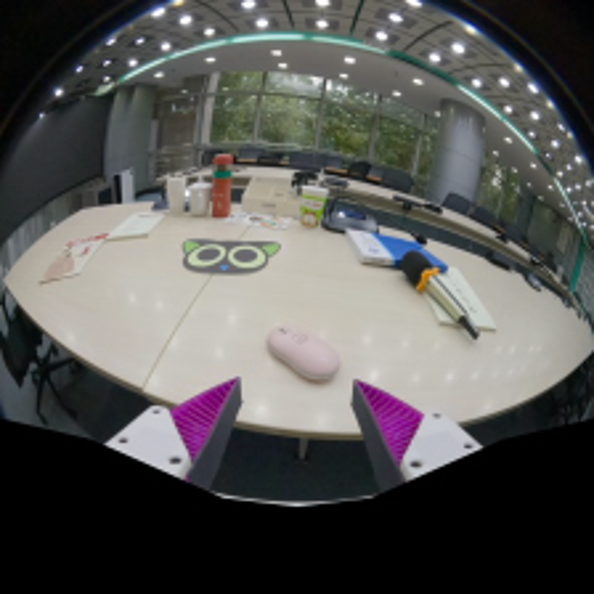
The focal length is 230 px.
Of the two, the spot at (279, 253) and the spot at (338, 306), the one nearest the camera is the spot at (338, 306).
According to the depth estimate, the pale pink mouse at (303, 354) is 28.1 cm from the camera.
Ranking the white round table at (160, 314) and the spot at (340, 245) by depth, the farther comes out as the spot at (340, 245).
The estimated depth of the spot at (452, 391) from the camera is 27.6 cm.
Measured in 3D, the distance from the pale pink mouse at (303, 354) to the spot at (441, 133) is 481.3 cm.
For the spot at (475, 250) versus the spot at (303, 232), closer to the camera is the spot at (303, 232).
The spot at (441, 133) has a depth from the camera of 280.8 cm.
